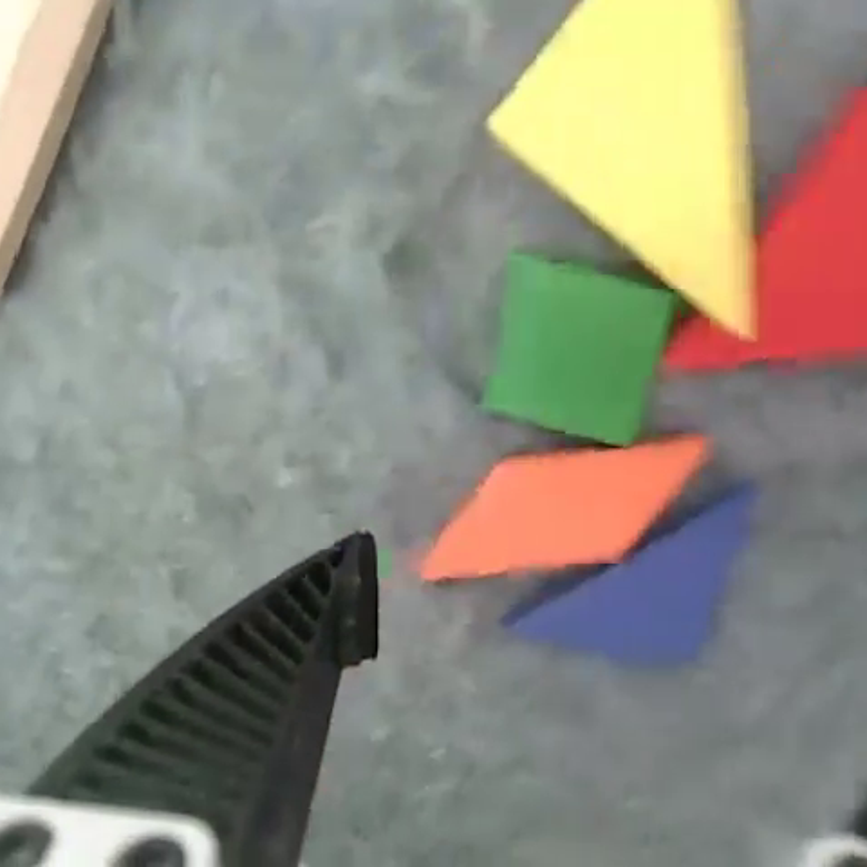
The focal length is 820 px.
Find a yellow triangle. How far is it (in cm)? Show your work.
Location: (654, 127)
Opposite edges: (539, 175), (750, 165)
Span in the image = √((750 − 539)² + (175 − 165)²) = 211 px
Actual span ≈ 4.5 cm
Depth = focal length × actual span / span in the image = 820 × 4.5 / 211 = 17.5 cm
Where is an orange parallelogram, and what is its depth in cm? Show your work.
Location: (559, 504)
Opposite edges: (557, 452), (572, 567)
Span in the image = √((572 − 557)² + (567 − 452)²) = 116 px
Actual span ≈ 2.8 cm
Depth = focal length × actual span / span in the image = 820 × 2.8 / 116 = 19.8 cm
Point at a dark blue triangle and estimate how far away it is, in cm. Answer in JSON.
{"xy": [647, 587], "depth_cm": 19.5}
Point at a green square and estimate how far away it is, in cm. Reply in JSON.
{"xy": [573, 345], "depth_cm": 18.2}
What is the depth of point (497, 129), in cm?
17.6
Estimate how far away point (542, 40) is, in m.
0.175
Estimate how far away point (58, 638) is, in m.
0.208
